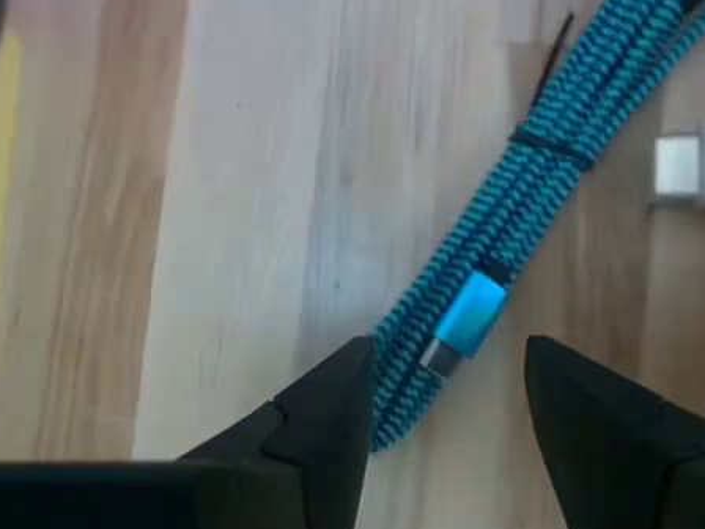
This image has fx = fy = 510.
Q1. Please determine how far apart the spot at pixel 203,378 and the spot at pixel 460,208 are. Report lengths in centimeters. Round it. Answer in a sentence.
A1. The distance from the spot at pixel 203,378 to the spot at pixel 460,208 is 8 cm.

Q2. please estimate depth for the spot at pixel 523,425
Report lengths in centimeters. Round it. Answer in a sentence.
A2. From the lens, the spot at pixel 523,425 is about 12 cm away.

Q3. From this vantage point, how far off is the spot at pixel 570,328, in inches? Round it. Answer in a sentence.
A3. From the viewpoint of this photo, the spot at pixel 570,328 is 5 in away.

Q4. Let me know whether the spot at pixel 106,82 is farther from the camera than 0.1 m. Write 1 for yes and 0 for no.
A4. 1

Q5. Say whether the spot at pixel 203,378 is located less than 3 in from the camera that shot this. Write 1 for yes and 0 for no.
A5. 0

